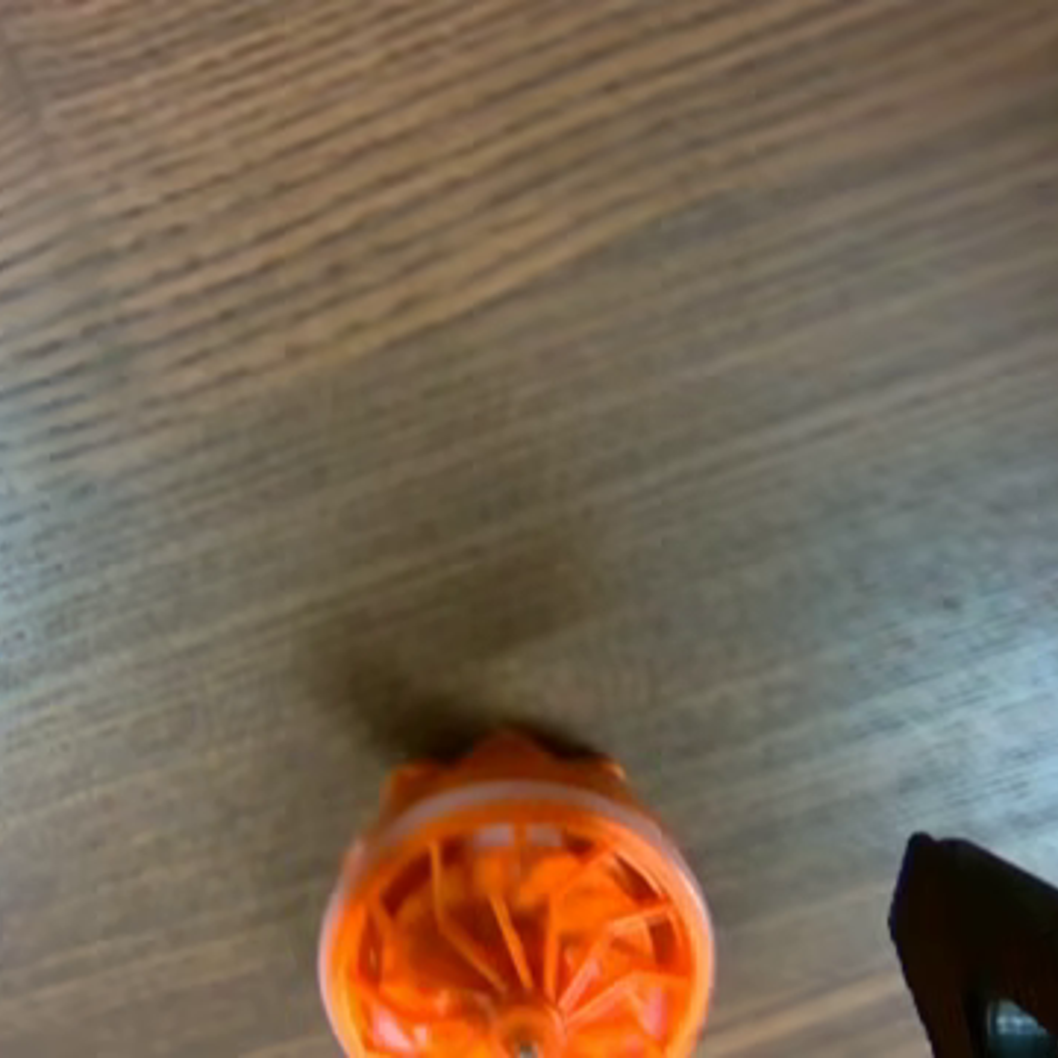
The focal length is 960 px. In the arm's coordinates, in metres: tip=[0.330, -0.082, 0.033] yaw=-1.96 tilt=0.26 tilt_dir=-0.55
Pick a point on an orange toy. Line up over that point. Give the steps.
Orange toy: at (515, 924)
Going straight down, the gripper lands at: (451, 709)
Offset right in the picture ≈ 0.007 m
Offset up in the picture ≈ -0.019 m
Picture right, in the arm's axes = (cos(yaw), sin(yaw)) = (cos(-1.96), sin(-1.96)) = (-0.379, -0.925)
Picture up, in the arm's axes = (-sin(yaw), cos(yaw)) = (0.925, -0.379)
Move = offset right × picture right + offset up × picture up = 0.007 × (-0.379, -0.925) + (-0.019) × (0.925, -0.379) = (-0.020, 0.001) m
Target = tip + move = (0.330, -0.082) + (-0.020, 0.001) = (0.310, -0.081) m
Length of the move = √((-0.020)² + 0.001²) = 0.02002 m
Lined up to begin with (within 0.02 m)? 0.02002 ≥ 0.02, so no
